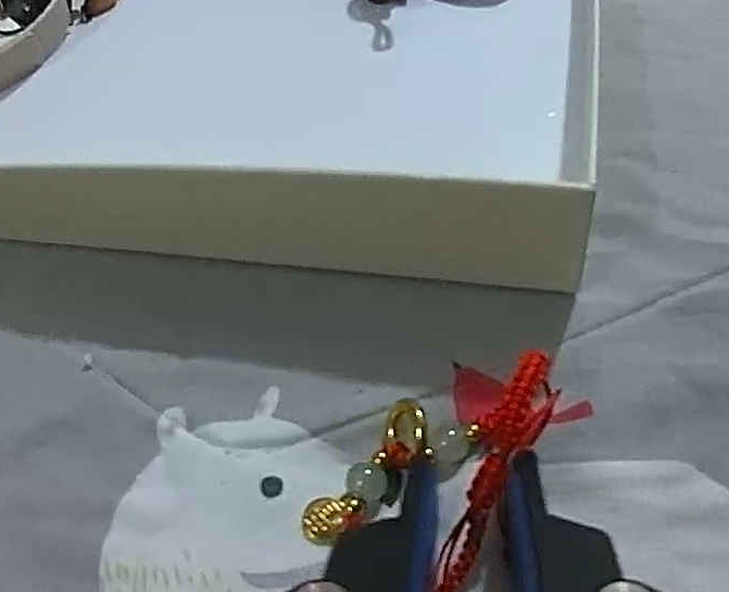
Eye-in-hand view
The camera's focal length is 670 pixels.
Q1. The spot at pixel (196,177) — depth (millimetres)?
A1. 151 millimetres.

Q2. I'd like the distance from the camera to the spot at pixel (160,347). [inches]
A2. 6.4 inches.

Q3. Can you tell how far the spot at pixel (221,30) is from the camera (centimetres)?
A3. 26.4 centimetres.

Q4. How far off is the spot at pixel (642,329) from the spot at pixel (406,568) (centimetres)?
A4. 8.7 centimetres.

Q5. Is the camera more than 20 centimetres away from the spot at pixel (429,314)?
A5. No.

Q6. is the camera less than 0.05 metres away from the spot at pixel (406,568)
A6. No.

